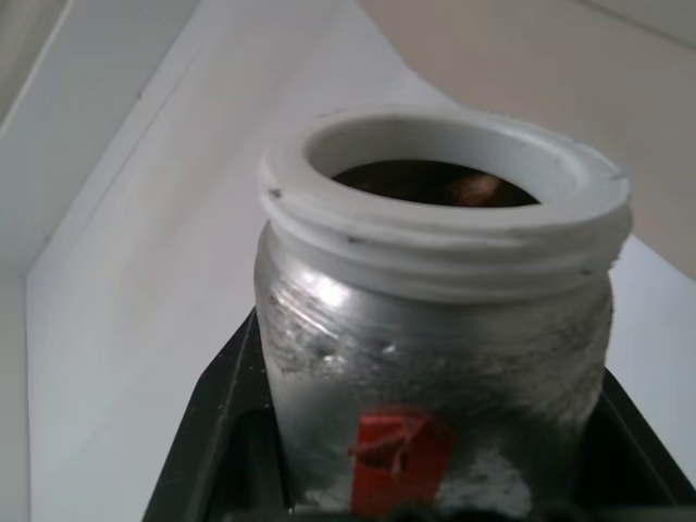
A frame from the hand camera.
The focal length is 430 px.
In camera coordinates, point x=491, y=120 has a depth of 0.063 m.
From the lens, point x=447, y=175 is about 0.067 m away.
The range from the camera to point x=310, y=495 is 0.061 m.
